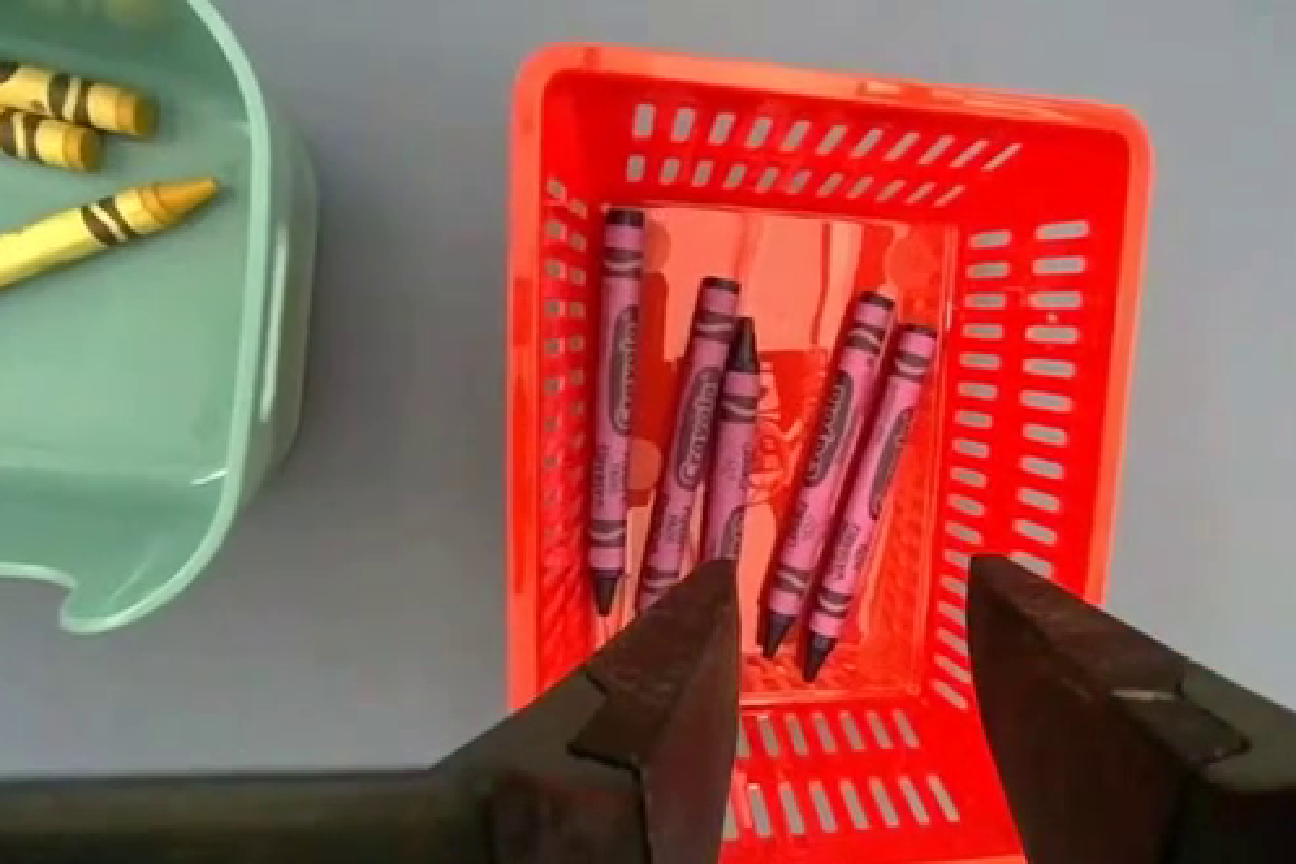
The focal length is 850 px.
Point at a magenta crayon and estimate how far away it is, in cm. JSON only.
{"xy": [852, 386], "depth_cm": 20.0}
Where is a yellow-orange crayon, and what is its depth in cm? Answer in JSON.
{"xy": [35, 139], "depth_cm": 15.7}
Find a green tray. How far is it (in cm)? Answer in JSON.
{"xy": [123, 365], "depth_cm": 17.3}
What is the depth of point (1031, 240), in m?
0.18
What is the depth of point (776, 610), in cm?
20.6
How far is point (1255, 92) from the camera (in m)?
0.22
